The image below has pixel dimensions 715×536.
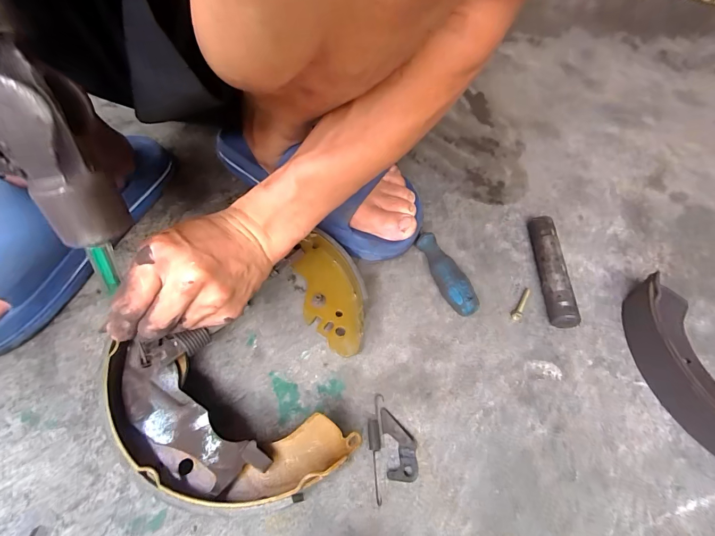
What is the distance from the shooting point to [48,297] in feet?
1.083

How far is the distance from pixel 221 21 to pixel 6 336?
33.6cm

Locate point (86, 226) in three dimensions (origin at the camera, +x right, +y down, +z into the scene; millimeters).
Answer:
(-147, -23, 194)

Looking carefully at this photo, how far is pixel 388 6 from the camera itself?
0.131 metres

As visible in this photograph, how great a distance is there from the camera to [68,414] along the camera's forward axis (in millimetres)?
293

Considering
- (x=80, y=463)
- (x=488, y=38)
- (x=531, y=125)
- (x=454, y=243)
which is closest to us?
(x=488, y=38)

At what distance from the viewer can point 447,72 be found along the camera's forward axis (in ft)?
0.823

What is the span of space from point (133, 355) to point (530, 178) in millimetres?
479

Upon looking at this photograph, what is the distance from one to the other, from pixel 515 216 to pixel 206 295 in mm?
351

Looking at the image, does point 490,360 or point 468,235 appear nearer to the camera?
point 490,360

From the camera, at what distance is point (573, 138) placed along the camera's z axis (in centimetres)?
51.4

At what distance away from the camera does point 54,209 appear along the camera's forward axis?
0.630ft

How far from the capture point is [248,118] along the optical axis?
0.357 meters

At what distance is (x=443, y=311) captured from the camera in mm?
350

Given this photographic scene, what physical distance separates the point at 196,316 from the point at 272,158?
0.606 ft

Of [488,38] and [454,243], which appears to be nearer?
[488,38]

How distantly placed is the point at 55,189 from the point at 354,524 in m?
0.280

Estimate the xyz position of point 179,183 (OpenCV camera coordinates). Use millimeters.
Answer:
(-217, -103, 435)

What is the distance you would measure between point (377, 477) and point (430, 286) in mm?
179

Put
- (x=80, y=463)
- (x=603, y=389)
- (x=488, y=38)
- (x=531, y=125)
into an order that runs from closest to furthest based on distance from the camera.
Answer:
(x=488, y=38) → (x=80, y=463) → (x=603, y=389) → (x=531, y=125)

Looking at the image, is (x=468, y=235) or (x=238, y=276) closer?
(x=238, y=276)

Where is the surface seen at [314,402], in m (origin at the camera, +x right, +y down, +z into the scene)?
(-0.037, 0.113, 0.301)

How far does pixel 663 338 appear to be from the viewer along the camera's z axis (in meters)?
0.297
